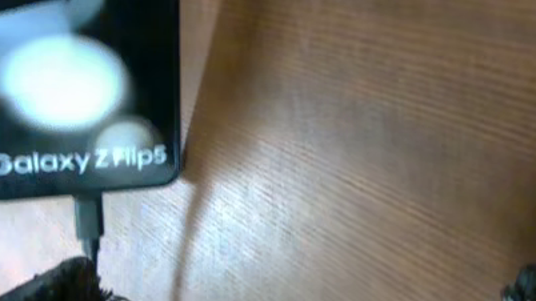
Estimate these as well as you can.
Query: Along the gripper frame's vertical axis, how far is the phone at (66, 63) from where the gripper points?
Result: 29 millimetres up
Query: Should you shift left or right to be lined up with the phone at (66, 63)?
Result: Left
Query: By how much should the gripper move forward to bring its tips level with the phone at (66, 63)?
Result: 70 millimetres
